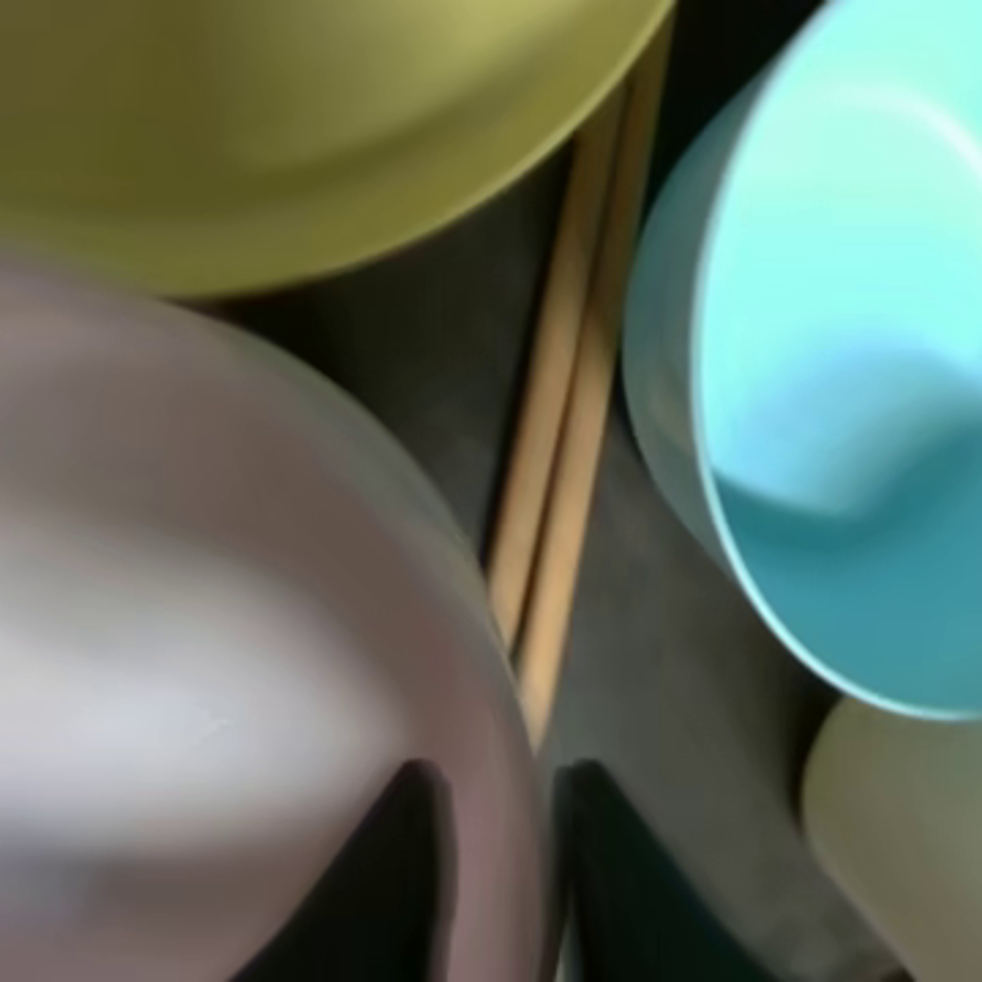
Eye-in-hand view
Operator: Camera view: the chopstick near (598, 342) left or right of the gripper?
Robot: Right
Operator: How far above or below the gripper's pointing line is the chopstick near (598, 342) in the wrist camera image in m?
Robot: Up: 0.026 metres
Operator: fingertips to the chopstick near (598, 342), forward component along the gripper's axis only in m?
Robot: 0.083 metres
